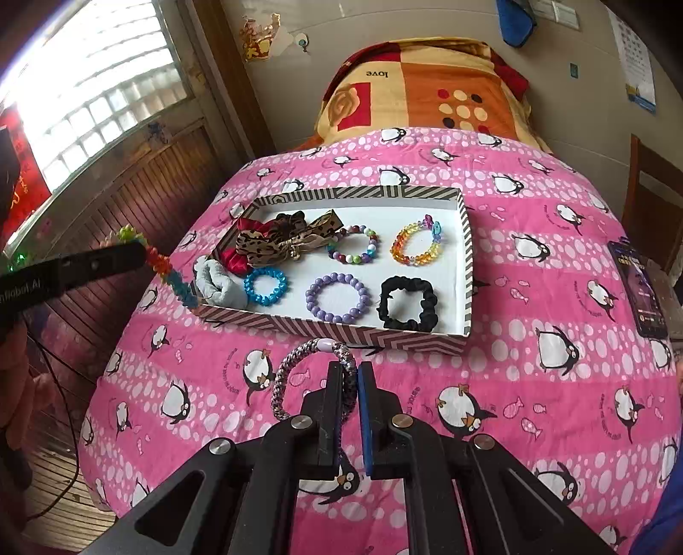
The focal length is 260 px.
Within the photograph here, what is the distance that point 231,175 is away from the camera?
0.713 meters

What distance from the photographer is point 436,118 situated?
431mm

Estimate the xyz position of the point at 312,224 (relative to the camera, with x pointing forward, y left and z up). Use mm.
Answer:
(305, 37, 93)

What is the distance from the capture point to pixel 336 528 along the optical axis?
145 mm

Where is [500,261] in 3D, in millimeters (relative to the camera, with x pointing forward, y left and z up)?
(262, -180, 47)

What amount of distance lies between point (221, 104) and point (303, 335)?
0.799 m

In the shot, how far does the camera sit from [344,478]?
0.171 metres

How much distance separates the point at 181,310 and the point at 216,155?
1.851 ft

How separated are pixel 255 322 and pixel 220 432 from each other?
0.389 ft

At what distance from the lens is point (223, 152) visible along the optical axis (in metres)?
0.653

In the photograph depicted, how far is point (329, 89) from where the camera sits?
1.786 ft

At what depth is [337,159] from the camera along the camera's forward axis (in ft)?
1.535

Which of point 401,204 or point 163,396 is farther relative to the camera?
point 401,204

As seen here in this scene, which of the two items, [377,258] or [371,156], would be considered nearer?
[377,258]

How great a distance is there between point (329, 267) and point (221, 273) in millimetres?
131

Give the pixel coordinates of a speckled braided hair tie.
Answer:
(282, 378)

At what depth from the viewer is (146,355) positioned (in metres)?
0.292

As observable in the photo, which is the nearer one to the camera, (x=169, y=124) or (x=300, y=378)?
(x=300, y=378)

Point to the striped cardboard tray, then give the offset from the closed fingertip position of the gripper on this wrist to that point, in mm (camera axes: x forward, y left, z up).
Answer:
(333, 329), offset (94, 10, 14)
